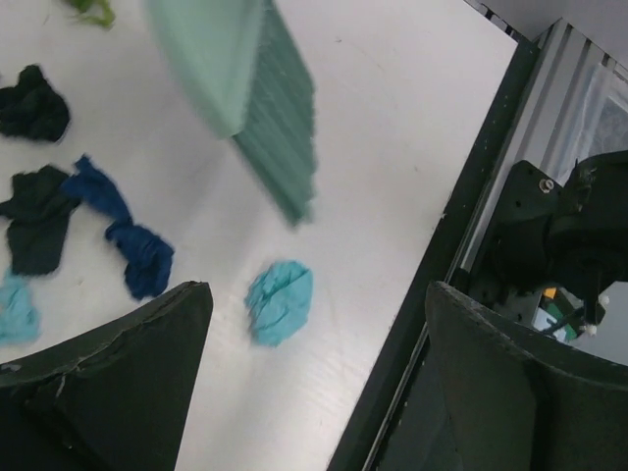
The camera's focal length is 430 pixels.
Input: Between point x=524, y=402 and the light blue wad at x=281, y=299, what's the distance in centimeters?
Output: 23.4 cm
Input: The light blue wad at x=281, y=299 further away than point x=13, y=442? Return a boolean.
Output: true
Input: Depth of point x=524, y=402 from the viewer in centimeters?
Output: Point x=524, y=402 sits about 7.5 cm away.
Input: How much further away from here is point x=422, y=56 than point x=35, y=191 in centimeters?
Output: I'd say 14.1 cm.
